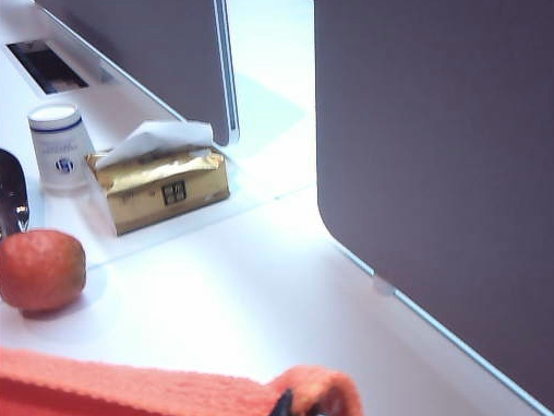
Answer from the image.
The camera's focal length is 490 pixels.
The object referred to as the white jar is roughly 10.4 cm long.
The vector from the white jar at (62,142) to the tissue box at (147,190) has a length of 13.3 cm.
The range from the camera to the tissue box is 53.9 cm.
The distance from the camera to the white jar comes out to 57.9 cm.
